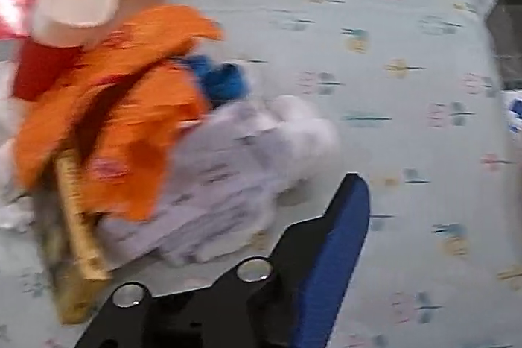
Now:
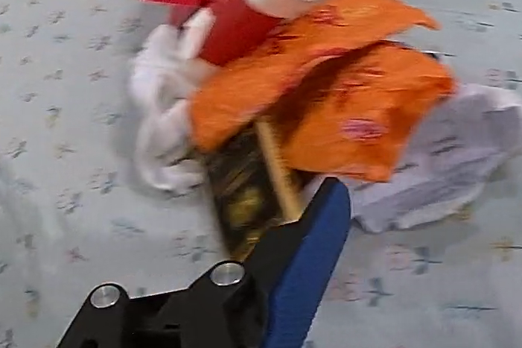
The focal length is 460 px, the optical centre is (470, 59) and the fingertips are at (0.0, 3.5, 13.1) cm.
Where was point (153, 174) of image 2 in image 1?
out of view
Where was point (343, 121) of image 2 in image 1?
[96, 160]
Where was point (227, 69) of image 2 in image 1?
[37, 104]
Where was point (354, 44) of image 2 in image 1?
[128, 69]
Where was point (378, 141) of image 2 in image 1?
[124, 179]
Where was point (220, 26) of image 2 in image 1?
[24, 62]
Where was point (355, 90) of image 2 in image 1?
[112, 123]
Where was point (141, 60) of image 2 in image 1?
out of view
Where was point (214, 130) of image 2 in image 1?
[26, 169]
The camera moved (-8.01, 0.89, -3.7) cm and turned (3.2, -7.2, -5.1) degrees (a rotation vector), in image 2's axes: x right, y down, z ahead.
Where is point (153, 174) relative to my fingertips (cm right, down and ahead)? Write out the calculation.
In image 1: out of view, so can't triangulate
Depth by eye ≈ 20.6 cm
Right of the camera ≈ -17.7 cm
Down from the camera ≈ 6.4 cm
Offset = (right, down, depth) − fingertips = (-17.7, 6.4, 20.6) − (0.0, 3.5, 13.1) = (-17.7, 2.9, 7.5) cm
Between the fingers? no
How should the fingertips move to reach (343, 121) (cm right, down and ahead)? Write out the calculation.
In image 1: (96, 160)
Lens distortion: too large to triangulate
Depth by eye ≈ 18.7 cm
Right of the camera ≈ -5.3 cm
Down from the camera ≈ 2.6 cm
Offset = (right, down, depth) − fingertips = (-5.3, 2.6, 18.7) − (0.0, 3.5, 13.1) = (-5.3, -0.9, 5.6) cm
Between the fingers? no
